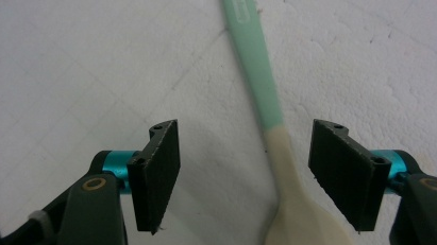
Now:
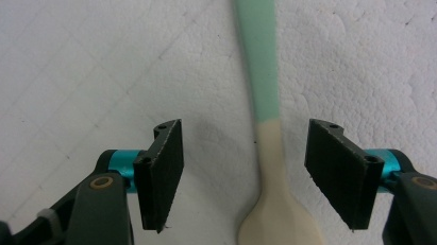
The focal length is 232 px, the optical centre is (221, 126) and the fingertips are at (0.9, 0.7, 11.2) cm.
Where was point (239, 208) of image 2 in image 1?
[261, 219]
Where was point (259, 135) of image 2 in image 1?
[268, 143]
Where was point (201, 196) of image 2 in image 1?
[220, 213]
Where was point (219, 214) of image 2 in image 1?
[241, 231]
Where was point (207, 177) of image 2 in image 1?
[224, 192]
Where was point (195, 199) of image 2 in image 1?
[215, 218]
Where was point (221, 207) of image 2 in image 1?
[243, 223]
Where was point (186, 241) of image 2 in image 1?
out of view
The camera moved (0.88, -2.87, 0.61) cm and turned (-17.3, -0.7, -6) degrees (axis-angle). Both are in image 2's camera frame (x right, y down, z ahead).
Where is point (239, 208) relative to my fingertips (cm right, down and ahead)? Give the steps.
Match in image 1: (261, 219)
Lens distortion: small
Corrected for the turn = (261, 219) rotated by (17.3, 0.7, 6) degrees = (255, 148)
Shift in y = 148 − 208 = -60 px
Pixels from centre = 148 − 126 = 22 px
Depth = (focal length × move down − pixels from centre × move ahead) ÷ shift = (232 × (-2.87) − 22 × 0.61) ÷ (-60) = (-665.84 − 13.42) ÷ (-60) = -679.26 ÷ (-60) = 11.3 cm
Right of the camera = (x − centre x) × depth ÷ focal length = (239 − 221) × 11.3 ÷ 232 = 0.9 cm
Down from the camera = (y − centre y) × depth ÷ focal length = (208 − 126) × 11.3 ÷ 232 = 4.0 cm
Offset = (right, down, depth) − fingertips = (0.9, 4.0, 11.3) − (0.9, 0.7, 11.2) = (0.0, 3.3, 0.1) cm
Between the fingers? no
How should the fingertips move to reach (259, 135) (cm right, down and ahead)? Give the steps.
Match in image 1: (268, 143)
Lens distortion: small
Corrected for the turn = (268, 143) rotated by (17.3, 0.7, 6) degrees = (274, 77)
Shift in y = 77 − 135 = -58 px
Pixels from centre = 77 − 126 = -49 px
Depth = (focal length × move down − pixels from centre × move ahead) ÷ shift = (232 × (-2.87) − (-49) × 0.61) ÷ (-58) = (-665.84 − (-29.89)) ÷ (-58) = -635.95 ÷ (-58) = 11.0 cm
Right of the camera = (x − centre x) × depth ÷ focal length = (259 − 221) × 11.0 ÷ 232 = 1.8 cm
Down from the camera = (y − centre y) × depth ÷ focal length = (135 − 126) × 11.0 ÷ 232 = 0.4 cm
Offset = (right, down, depth) − fingertips = (1.8, 0.4, 11.0) − (0.9, 0.7, 11.2) = (0.9, -0.3, -0.2) cm
Between the fingers? yes
